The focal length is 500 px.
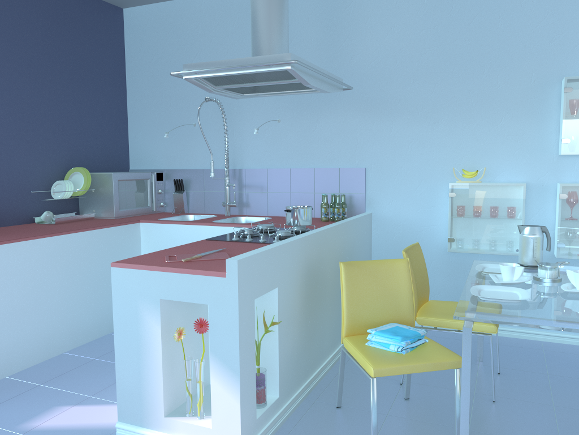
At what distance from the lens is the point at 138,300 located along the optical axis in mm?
2030

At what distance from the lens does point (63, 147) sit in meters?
3.79

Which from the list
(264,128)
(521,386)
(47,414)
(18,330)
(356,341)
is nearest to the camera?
(356,341)

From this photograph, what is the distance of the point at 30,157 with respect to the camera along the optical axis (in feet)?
11.6

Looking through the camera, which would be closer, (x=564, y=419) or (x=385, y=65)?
(x=564, y=419)

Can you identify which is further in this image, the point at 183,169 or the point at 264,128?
the point at 183,169

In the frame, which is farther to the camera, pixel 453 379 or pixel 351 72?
pixel 351 72

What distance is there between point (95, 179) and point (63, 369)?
4.97ft

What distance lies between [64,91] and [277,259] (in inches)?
102

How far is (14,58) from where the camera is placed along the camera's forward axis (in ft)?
11.2

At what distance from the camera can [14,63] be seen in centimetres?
340

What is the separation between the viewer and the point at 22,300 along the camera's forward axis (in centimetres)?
284

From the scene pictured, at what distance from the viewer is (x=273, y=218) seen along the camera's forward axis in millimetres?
3727

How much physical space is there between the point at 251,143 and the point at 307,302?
1.82 metres

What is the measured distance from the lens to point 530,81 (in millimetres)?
3138

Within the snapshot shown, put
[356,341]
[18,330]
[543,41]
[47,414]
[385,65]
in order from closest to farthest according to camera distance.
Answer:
1. [356,341]
2. [47,414]
3. [18,330]
4. [543,41]
5. [385,65]

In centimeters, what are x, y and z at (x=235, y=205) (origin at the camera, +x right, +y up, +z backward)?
(-42, 9, -390)

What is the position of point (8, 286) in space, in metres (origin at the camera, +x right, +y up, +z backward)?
(-1.54, -0.38, -2.75)

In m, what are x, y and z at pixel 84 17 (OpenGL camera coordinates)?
(-1.61, 1.57, -3.94)

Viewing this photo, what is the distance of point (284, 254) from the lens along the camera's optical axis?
87.0 inches

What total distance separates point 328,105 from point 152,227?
1.57m

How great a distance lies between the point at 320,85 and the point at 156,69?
7.04 feet

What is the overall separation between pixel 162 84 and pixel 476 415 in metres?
3.41
